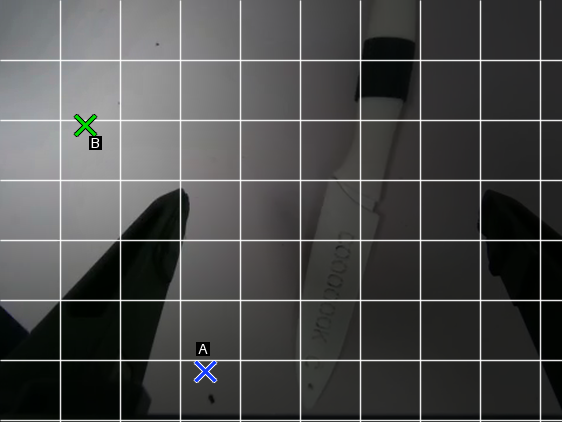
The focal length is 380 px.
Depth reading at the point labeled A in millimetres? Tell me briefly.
Around 198 mm.
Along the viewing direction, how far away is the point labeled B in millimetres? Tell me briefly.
Depth: 190 mm.
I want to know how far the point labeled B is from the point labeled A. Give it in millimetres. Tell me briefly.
Somewhere around 135 mm.
